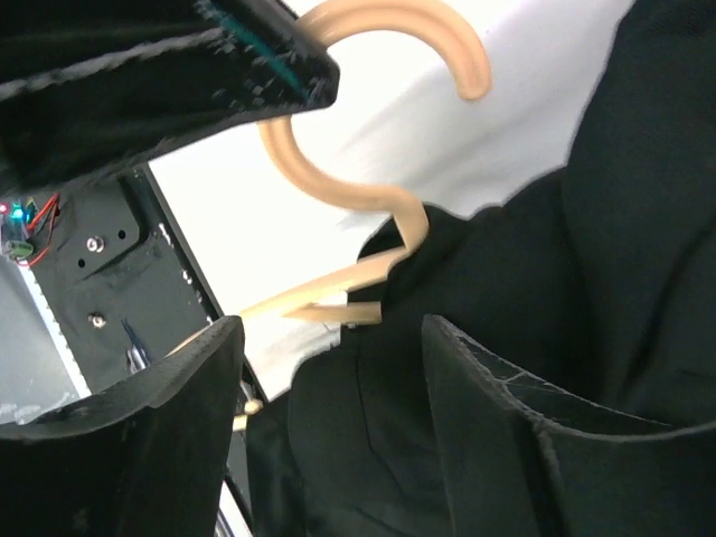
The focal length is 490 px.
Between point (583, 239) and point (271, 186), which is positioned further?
point (271, 186)

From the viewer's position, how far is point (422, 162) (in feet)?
0.864

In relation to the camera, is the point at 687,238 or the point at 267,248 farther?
the point at 267,248

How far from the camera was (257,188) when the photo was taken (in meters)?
0.291

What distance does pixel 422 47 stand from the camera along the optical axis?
0.258m

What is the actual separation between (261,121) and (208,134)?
14 mm

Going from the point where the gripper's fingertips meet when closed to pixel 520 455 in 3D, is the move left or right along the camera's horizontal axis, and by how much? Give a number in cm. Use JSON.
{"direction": "right", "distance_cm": 3.2}

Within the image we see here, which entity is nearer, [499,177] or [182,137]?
[182,137]

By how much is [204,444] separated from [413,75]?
22.0 centimetres

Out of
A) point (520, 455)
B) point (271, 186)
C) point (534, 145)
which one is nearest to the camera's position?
point (520, 455)

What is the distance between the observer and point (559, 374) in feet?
0.523

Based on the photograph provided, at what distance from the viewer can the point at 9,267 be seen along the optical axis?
13.65 inches

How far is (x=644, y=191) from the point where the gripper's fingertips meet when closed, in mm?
104

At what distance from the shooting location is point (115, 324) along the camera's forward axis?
12.77 inches

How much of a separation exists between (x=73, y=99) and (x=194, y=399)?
62mm

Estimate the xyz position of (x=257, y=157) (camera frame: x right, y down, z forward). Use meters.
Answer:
(-0.061, -0.067, 0.288)

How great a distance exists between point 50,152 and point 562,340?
150 mm

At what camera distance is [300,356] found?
29.5 centimetres

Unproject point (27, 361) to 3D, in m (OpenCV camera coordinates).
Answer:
(-0.249, 0.070, 0.349)

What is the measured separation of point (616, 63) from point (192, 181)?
23.6cm

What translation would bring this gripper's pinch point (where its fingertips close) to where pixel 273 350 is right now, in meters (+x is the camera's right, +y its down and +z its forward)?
(-0.044, 0.034, 0.149)

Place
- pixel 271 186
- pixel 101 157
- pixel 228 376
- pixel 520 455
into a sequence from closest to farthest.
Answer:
1. pixel 520 455
2. pixel 101 157
3. pixel 228 376
4. pixel 271 186

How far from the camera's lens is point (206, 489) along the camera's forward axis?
0.105m

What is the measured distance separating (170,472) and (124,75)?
7.5 cm

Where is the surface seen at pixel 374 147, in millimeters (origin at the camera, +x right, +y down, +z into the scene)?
(9, -67, 269)

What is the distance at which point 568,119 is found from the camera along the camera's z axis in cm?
24.3

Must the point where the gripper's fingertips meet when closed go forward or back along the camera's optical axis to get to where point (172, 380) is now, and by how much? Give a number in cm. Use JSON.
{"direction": "back", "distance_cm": 5.8}
